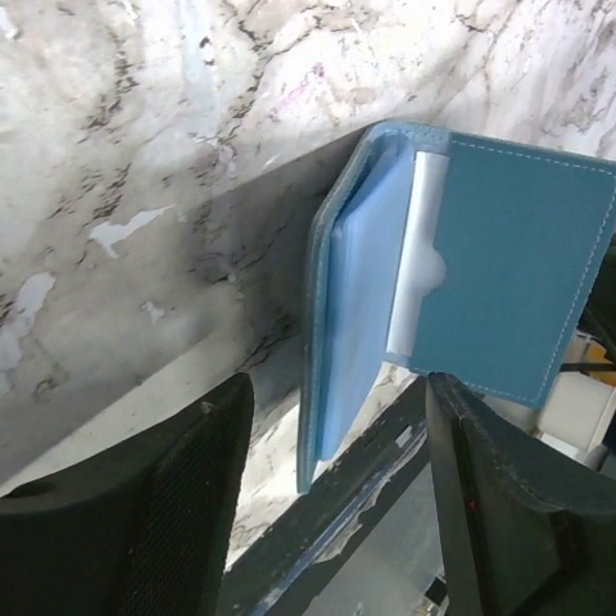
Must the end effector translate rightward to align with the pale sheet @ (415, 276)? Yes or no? Yes.
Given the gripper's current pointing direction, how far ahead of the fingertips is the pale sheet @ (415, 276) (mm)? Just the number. 54
